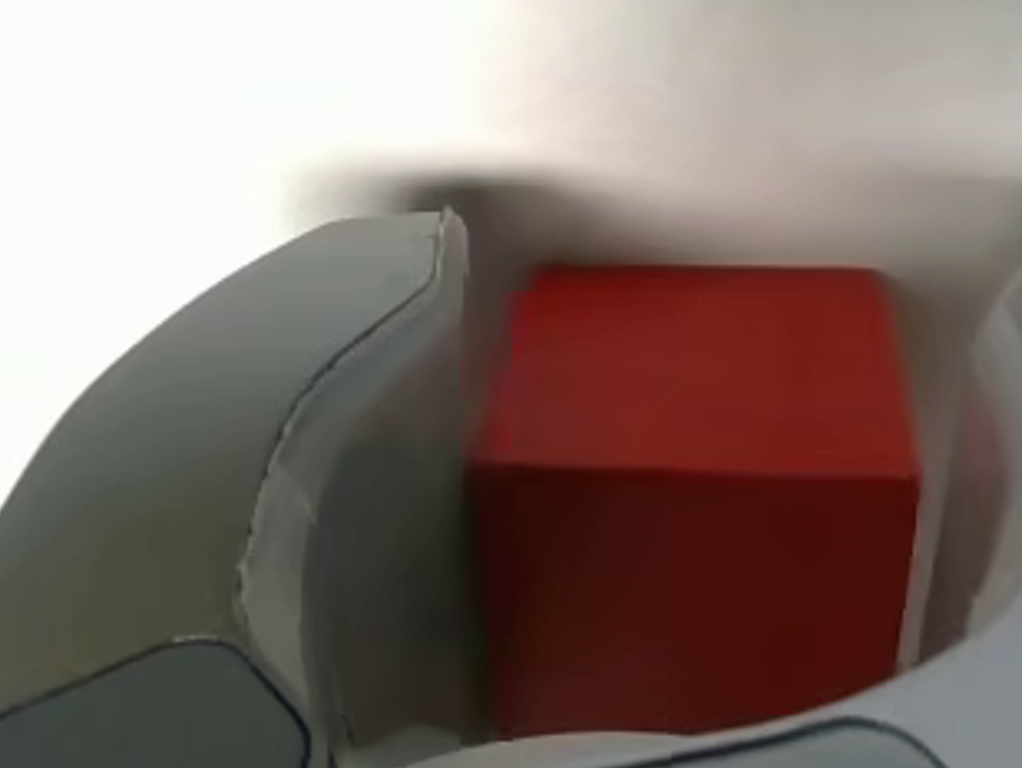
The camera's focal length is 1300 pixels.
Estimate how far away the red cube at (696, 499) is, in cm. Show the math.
Real span ≈ 3.9 cm
Edge pixels: (471, 499), (917, 499)
Span in pixels = 917 - 471 = 446 px
Depth = focal length · real span / span in pixels = 1300 · 3.9 / 446 = 11.4 cm
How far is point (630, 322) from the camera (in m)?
0.135
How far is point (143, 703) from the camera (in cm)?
7.1
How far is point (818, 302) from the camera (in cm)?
13.7
